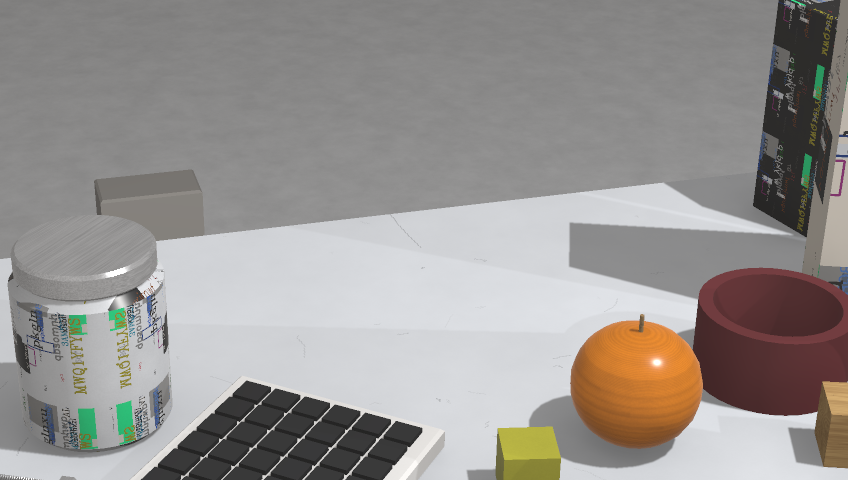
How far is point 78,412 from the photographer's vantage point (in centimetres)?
84.9

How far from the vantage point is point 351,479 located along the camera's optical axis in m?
0.821

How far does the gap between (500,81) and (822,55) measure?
8.289ft

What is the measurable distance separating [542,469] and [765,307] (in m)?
0.230

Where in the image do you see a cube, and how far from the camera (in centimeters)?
(527, 454), 82.2 centimeters

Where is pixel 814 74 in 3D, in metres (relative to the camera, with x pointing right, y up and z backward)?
(0.267, 0.113, -1.078)

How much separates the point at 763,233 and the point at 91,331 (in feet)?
1.691

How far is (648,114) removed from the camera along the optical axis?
3.420 meters

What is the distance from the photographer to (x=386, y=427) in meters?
0.868

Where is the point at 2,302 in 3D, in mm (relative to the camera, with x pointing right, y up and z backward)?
(-271, -40, -1016)

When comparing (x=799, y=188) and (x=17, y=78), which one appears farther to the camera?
(x=17, y=78)

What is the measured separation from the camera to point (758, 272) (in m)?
0.969

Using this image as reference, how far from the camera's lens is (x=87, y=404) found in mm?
847

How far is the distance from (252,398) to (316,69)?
2785 millimetres

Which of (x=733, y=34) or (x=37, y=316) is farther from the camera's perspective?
(x=733, y=34)

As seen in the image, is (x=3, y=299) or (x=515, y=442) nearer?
(x=515, y=442)

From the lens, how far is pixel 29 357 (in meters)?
0.845

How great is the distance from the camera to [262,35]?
382.8 centimetres
